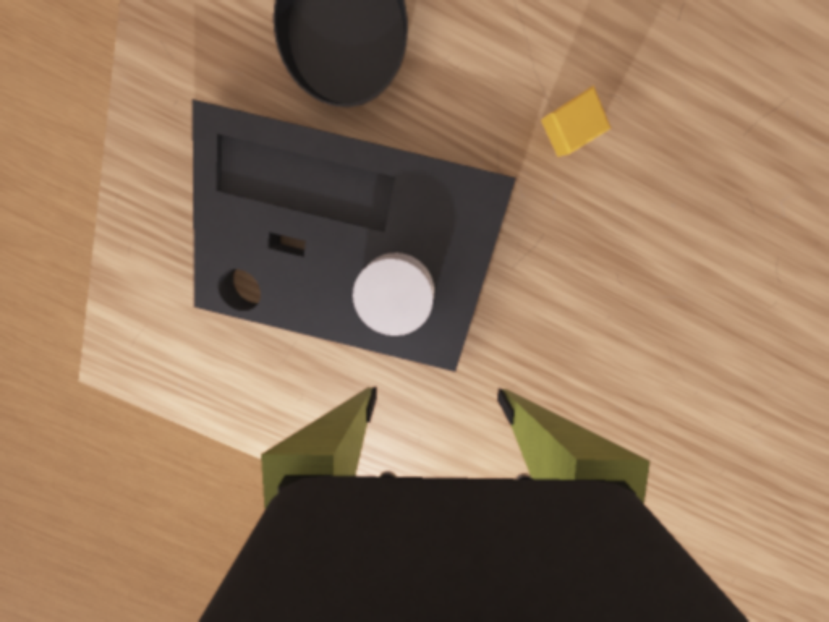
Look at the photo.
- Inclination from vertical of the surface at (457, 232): 90°
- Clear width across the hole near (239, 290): 3 cm
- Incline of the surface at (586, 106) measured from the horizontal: 0°
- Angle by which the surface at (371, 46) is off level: 0°
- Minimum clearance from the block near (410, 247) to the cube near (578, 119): 3 cm
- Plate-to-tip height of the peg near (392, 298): 2 cm
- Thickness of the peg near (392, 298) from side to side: 5 cm
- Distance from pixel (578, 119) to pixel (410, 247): 12 cm
